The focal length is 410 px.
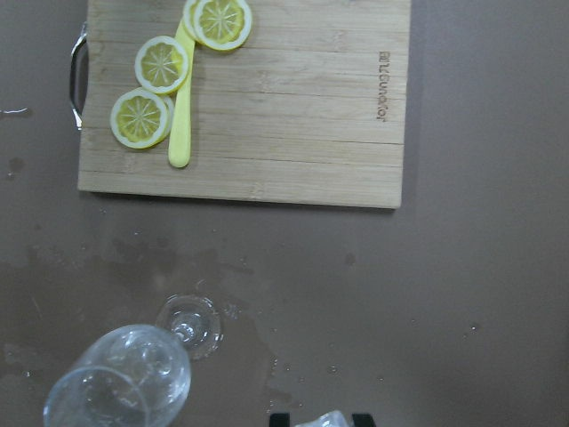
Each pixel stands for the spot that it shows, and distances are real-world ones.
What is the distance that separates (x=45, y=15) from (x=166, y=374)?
15.98 inches

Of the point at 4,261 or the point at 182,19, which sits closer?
the point at 182,19

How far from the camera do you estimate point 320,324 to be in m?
0.426

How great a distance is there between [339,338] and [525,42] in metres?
0.360

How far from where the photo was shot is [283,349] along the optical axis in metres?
0.428

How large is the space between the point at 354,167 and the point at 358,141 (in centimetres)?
2.6

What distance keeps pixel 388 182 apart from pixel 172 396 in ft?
0.884

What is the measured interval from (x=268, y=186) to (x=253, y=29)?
159 mm

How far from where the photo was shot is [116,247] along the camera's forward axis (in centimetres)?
43.7

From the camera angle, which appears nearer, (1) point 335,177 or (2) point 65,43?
(1) point 335,177

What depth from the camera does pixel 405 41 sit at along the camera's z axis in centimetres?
40.8

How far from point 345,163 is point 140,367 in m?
0.260

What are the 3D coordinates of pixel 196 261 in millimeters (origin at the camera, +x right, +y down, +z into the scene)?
(-94, 51, 433)

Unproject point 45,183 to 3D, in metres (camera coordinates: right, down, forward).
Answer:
(-0.257, -0.031, 0.441)

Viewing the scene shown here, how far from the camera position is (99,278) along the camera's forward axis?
0.437m

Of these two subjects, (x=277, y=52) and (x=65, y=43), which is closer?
(x=277, y=52)

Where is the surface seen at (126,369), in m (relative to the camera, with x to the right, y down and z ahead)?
(-0.094, 0.093, 0.243)

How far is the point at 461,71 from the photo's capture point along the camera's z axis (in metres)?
0.422

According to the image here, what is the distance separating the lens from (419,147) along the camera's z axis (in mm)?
423

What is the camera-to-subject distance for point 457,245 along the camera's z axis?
421mm

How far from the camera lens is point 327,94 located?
1.349ft
